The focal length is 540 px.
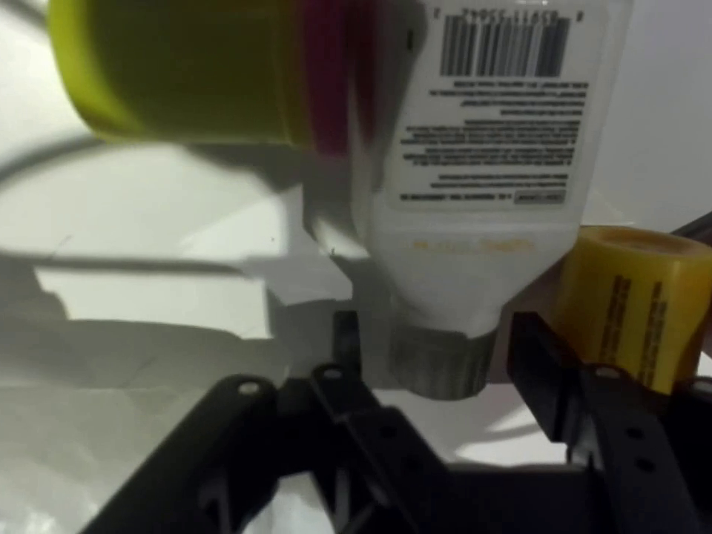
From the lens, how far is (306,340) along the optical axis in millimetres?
185

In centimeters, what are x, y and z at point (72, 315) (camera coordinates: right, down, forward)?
(-8.9, 1.5, 16.8)

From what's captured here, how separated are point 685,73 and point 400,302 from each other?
4.39 inches

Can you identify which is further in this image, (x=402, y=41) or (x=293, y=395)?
(x=293, y=395)

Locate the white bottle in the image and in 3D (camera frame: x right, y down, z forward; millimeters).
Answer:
(492, 163), at (27, -21, 111)

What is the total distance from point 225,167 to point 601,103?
0.10 m

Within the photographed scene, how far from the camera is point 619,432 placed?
0.10m

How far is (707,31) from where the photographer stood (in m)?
0.16

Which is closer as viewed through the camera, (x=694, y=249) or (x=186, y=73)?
(x=186, y=73)

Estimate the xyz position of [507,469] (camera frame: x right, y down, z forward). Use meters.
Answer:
(0.027, 0.036, 0.097)

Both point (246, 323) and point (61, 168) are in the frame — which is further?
point (246, 323)

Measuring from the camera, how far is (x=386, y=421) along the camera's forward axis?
0.10 meters

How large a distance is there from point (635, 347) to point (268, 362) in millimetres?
112

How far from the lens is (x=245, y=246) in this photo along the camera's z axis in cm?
16.7

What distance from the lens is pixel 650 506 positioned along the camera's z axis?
0.08 m

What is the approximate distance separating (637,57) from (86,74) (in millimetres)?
146

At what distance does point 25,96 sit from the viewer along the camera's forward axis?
0.454 ft

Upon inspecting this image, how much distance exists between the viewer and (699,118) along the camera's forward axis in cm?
17.1
